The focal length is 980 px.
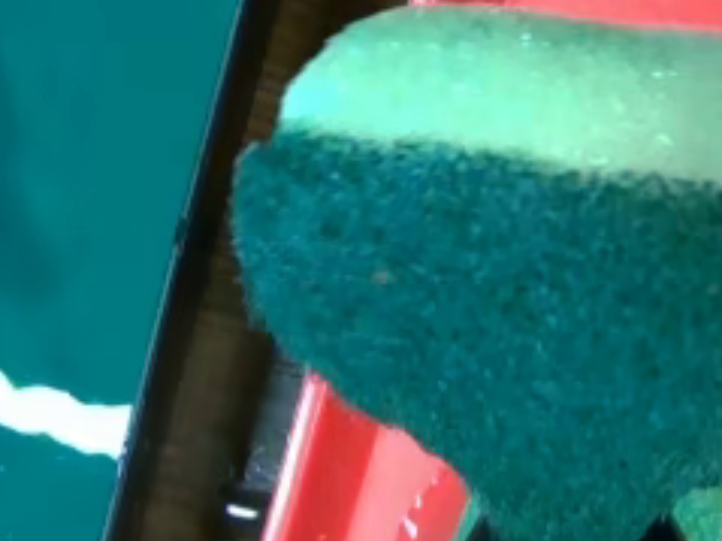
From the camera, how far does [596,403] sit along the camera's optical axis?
0.07 metres

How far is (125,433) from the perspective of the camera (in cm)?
20.9

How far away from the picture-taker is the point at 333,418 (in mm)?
189

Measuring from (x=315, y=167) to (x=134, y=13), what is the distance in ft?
0.40

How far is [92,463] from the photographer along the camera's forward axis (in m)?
0.21

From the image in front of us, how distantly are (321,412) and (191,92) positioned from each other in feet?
0.20

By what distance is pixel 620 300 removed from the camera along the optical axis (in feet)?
0.22

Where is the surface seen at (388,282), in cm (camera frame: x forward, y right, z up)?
(7.3, 0.2, -0.1)

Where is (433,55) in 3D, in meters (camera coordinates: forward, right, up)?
(0.076, 0.006, 0.017)

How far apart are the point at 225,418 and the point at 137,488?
0.02m

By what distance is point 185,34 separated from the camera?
182mm

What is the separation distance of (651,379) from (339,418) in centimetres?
12.6

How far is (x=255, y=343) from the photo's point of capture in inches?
7.90

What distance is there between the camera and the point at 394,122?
0.07 meters

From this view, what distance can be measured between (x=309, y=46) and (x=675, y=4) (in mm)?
66

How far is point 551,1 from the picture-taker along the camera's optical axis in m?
0.17

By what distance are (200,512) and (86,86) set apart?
0.09 metres

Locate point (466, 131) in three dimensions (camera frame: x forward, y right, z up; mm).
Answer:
(71, 8, 10)
